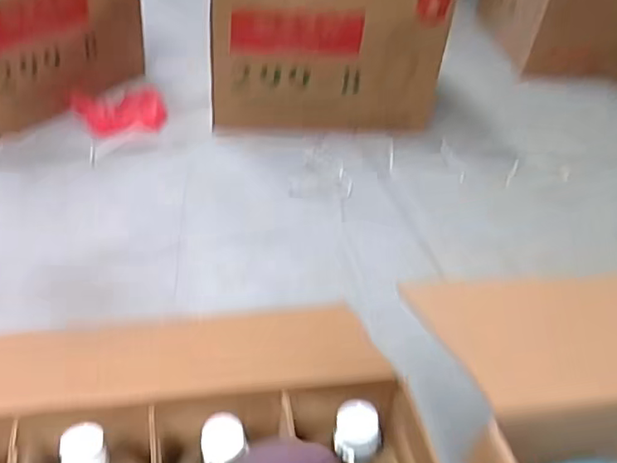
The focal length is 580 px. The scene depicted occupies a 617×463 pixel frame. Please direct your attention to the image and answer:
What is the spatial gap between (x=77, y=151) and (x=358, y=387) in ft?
4.021

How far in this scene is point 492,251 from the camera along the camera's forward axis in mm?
1338

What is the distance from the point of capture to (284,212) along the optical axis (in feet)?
4.952

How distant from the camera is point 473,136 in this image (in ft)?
6.043

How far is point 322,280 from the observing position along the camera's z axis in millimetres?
1301

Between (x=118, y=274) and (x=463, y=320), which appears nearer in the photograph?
(x=463, y=320)

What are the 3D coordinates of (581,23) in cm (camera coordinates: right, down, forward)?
(94.8, -72.6, 220.2)

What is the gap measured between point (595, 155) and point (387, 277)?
3.615 feet

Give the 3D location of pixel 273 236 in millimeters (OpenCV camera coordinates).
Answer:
(-90, 12, 1442)

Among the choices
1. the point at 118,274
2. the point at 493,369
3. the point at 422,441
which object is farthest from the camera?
the point at 118,274

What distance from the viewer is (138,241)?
4.581 feet

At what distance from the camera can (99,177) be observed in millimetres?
1539

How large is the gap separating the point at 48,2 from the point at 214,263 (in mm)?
899

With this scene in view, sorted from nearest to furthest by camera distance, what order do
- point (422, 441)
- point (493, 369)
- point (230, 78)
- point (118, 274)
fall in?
1. point (422, 441)
2. point (493, 369)
3. point (118, 274)
4. point (230, 78)

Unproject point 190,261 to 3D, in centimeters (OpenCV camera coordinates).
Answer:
(-28.3, 7.3, 135.6)

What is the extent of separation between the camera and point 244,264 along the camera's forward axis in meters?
1.352

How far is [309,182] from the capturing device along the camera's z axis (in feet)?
5.236

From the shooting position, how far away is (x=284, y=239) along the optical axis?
1.430 metres

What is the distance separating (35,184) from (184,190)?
0.397 metres

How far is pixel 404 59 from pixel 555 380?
3.335 feet

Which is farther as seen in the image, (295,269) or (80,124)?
(80,124)

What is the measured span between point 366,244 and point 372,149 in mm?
426

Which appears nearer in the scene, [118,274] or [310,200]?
[118,274]
